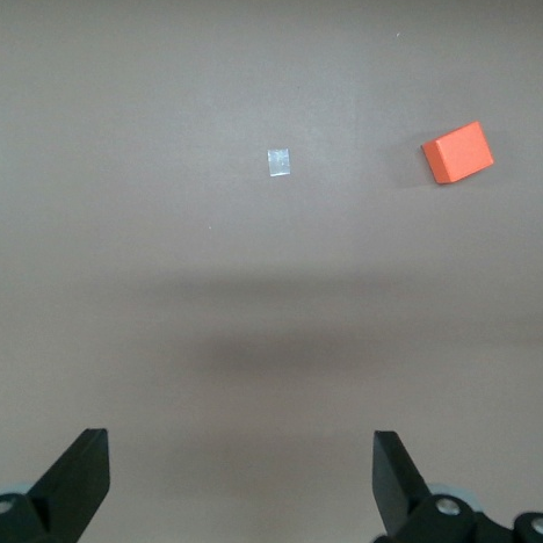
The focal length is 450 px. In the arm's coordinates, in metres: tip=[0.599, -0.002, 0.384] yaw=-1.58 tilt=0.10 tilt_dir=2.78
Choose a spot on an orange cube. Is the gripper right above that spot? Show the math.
Orange cube: pixel (458, 154)
Going straight down, the gripper lands at: (273, 262)
Gap right in the picture ≈ 0.202 m
Gap up in the picture ≈ 0.120 m
Picture right, in the arm's axes = (cos(yaw), sin(yaw)) = (cos(-1.58), sin(-1.58)) = (-0.009, -1.000)
Picture up, in the arm's axes = (-sin(yaw), cos(yaw)) = (1.000, -0.009)
Move = gap right * picture right + gap up * picture up = 0.202 * (-0.009, -1.000) + 0.120 * (1.000, -0.009) = (0.118, -0.203) m
Goal = tip + move = (0.599, -0.002) + (0.118, -0.203) = (0.717, -0.205) m
Length of the move = sqrt(0.118^2 + (-0.203)^2) = 0.235 m
Lined up (within 0.02 m)? 0.235 >= 0.02, so no
